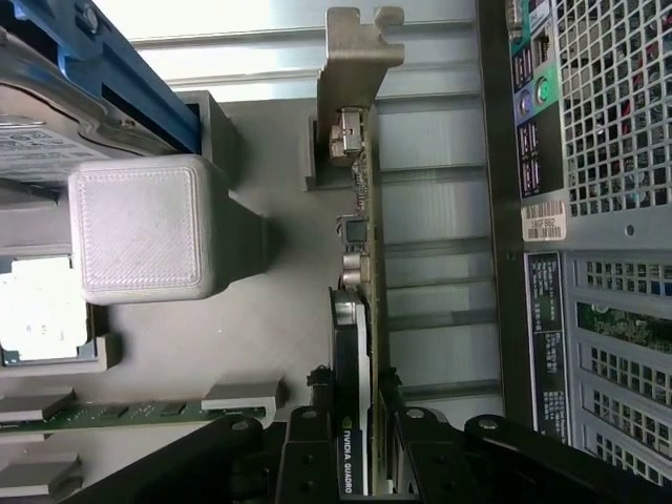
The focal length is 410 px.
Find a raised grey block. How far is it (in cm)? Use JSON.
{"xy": [138, 226], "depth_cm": 7.9}
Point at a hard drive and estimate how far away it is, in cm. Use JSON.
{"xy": [43, 135], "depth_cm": 12.4}
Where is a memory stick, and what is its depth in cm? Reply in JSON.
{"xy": [106, 418], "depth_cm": 20.0}
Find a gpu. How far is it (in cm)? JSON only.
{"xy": [370, 263], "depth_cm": 14.8}
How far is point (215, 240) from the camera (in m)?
0.084
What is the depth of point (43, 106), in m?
0.104
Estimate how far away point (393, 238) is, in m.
0.227
